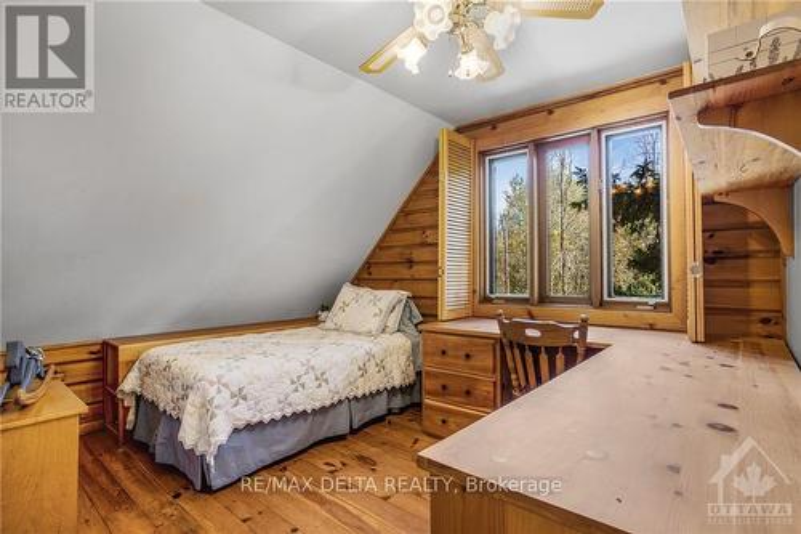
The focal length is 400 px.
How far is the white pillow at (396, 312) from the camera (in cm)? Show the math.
Edge pixels: (404, 291), (388, 334)
Real size ≈ 37.3 cm
Size in the image = √((404 - 388)² + (334 - 291)²) = 46 px
Depth = focal length · real size / size in the image = 400 · 37.3 / 46 = 324.3 cm
